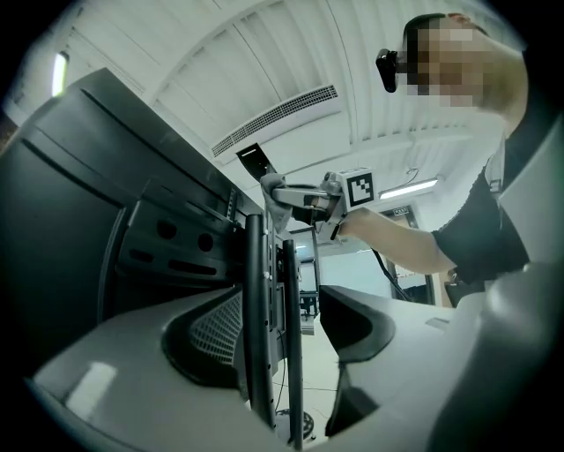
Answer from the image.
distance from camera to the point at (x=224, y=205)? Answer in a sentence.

Looking through the camera, the point at (x=224, y=205) is about 0.383 meters away.

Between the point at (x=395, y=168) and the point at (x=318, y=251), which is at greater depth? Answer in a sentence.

Between the point at (x=318, y=251) and the point at (x=395, y=168), the one that lies farther from the camera is the point at (x=318, y=251).

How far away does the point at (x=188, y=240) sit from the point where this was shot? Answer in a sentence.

From the lens, the point at (x=188, y=240) is about 0.175 meters away.

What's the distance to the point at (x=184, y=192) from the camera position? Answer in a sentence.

Looking through the camera, the point at (x=184, y=192) is about 0.262 meters away.

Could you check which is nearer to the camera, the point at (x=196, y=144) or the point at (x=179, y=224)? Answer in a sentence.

Depth-wise, of the point at (x=196, y=144) and the point at (x=179, y=224), the nearer is the point at (x=179, y=224).

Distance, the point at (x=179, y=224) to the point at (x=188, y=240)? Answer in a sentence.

As the crow flies, the point at (x=179, y=224) to the point at (x=188, y=240) is 0.027 meters.

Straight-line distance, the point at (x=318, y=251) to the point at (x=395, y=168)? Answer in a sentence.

A string stretched from the point at (x=318, y=251) to the point at (x=395, y=168) would measure 2.565 meters.

